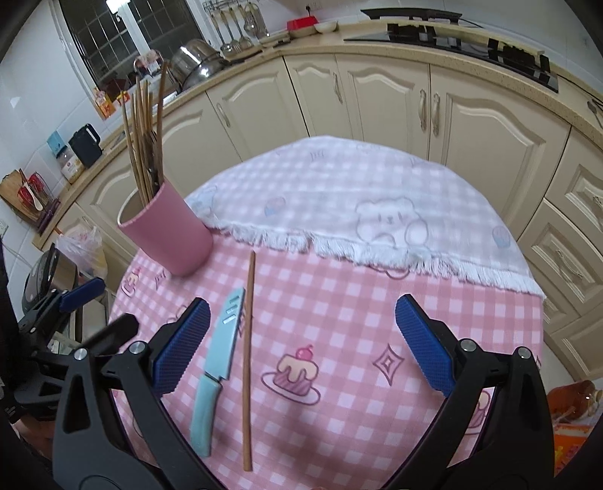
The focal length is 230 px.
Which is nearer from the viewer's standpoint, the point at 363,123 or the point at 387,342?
the point at 387,342

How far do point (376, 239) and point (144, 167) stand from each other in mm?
271

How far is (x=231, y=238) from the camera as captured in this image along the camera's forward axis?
0.947ft

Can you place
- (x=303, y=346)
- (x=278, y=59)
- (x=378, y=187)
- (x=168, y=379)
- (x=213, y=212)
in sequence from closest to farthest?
1. (x=168, y=379)
2. (x=303, y=346)
3. (x=378, y=187)
4. (x=213, y=212)
5. (x=278, y=59)

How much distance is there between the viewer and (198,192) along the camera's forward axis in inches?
14.94

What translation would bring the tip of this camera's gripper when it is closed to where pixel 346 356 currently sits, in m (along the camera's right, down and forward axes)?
(0.034, 0.066, 0.041)

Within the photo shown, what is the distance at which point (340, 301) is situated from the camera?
20.2 cm

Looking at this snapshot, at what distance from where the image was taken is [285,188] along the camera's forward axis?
0.313 metres

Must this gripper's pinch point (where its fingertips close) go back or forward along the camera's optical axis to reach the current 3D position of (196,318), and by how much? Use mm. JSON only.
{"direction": "back", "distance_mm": 32}

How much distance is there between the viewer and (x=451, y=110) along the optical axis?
1.561ft

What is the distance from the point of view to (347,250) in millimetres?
226

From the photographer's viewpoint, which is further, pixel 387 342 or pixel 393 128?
pixel 393 128

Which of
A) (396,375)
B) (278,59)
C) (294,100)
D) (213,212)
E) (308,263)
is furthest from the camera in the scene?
(294,100)

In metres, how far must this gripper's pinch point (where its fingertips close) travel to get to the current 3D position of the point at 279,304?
0.096

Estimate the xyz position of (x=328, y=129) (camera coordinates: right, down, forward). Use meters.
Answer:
(0.127, -0.528, 1.116)

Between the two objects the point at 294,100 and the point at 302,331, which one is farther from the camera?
the point at 294,100

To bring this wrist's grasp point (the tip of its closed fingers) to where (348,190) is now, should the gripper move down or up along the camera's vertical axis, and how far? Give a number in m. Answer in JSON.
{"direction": "up", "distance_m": 0.087}

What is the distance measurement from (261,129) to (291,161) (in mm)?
935

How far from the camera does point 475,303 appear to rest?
0.518ft

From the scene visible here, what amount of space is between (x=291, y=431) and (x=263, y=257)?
18.3cm

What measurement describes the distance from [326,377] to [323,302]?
0.227ft

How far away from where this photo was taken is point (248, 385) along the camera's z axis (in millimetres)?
172

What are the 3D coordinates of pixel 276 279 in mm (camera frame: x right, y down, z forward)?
(-28, 48, 234)

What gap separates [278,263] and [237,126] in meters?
1.043

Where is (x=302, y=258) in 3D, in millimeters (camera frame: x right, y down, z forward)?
(-2, 27, 241)

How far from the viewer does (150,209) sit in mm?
199

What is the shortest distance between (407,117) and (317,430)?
0.802m
